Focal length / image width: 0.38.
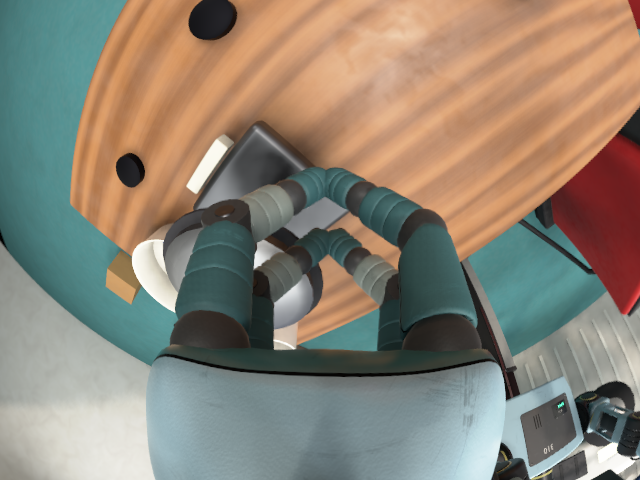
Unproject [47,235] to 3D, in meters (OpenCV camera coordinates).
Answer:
(-3.139, -0.052, 1.475)

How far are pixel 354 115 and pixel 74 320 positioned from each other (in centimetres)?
591.1

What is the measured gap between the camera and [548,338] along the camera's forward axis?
2.527 metres

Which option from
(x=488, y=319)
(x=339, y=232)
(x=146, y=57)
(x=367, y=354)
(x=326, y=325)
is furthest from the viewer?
(x=488, y=319)

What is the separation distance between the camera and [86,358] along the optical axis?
2.682m

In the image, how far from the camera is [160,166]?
0.252 m

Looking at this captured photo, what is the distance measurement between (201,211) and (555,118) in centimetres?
41.0

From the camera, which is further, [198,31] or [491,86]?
[491,86]

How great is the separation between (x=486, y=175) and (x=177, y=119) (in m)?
0.376

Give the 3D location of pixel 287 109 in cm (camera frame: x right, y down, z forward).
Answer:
(-3.2, -13.0, 21.5)

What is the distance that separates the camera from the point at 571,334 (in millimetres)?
2187

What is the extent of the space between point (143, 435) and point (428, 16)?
19.422 ft

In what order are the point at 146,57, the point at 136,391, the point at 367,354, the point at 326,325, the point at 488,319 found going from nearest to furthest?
1. the point at 367,354
2. the point at 146,57
3. the point at 326,325
4. the point at 488,319
5. the point at 136,391

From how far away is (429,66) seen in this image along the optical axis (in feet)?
0.578

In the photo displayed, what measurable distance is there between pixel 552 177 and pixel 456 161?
186 mm

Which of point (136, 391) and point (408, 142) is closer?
point (408, 142)

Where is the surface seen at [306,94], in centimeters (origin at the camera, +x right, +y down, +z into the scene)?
(-1.3, -14.2, 20.5)

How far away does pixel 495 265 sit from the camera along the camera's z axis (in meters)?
1.480

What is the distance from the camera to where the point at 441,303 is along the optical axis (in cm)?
4.7

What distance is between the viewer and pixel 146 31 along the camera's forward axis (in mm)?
142

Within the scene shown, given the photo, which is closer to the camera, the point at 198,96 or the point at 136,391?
the point at 198,96

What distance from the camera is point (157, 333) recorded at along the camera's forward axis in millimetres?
2463

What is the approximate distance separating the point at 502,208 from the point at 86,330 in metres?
5.970
